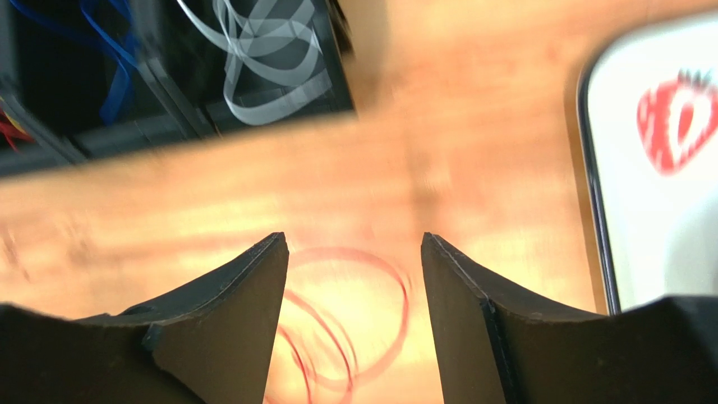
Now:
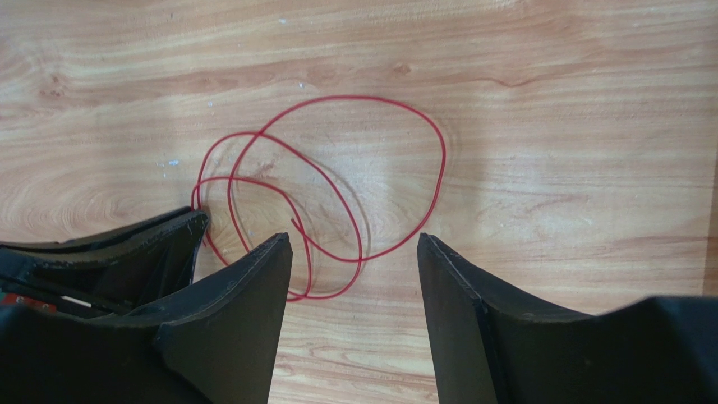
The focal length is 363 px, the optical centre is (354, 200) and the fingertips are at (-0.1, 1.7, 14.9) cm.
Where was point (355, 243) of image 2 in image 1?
[344, 367]
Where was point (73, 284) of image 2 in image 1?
out of view
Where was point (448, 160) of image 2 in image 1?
[408, 293]
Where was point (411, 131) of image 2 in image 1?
[378, 275]
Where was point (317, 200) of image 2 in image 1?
[310, 332]
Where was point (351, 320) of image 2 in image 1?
out of view
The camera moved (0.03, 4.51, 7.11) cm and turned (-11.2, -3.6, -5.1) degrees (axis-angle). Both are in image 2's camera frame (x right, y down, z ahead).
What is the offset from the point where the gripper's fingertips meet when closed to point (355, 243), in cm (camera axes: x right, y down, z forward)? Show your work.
In image 1: (344, 367)
Lens distortion: small
Corrected for the turn = (344, 367) rotated by (11.2, 3.6, 5.1) degrees = (356, 287)
Parallax in y = 287 − 243 = 44 px
Pixels from centre = 287 − 200 = 87 px
Depth = (focal length × move down − pixels from centre × move ahead) / parallax = (363 × 4.51 − 87 × 7.11) / 44 = (1637.13 − 618.57) / 44 = 1018.56 / 44 = 23.1 cm
Right of the camera = (x − centre x) × depth / focal length = (355 − 354) × 23.1 / 363 = 0.1 cm
Down from the camera = (y − centre y) × depth / focal length = (243 − 200) × 23.1 / 363 = 2.7 cm
Offset = (right, down, depth) − fingertips = (0.1, 2.7, 23.1) − (-0.1, 1.7, 14.9) = (0.2, 1.0, 8.2) cm
Between the fingers? no
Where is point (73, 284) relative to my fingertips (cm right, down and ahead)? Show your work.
In image 1: out of view, so can't triangulate
Depth by eye ≈ 16.8 cm
Right of the camera ≈ -13.2 cm
Down from the camera ≈ 3.9 cm
Offset = (right, down, depth) − fingertips = (-13.2, 3.9, 16.8) − (-0.1, 1.7, 14.9) = (-13.1, 2.2, 1.9) cm
Between the fingers? no
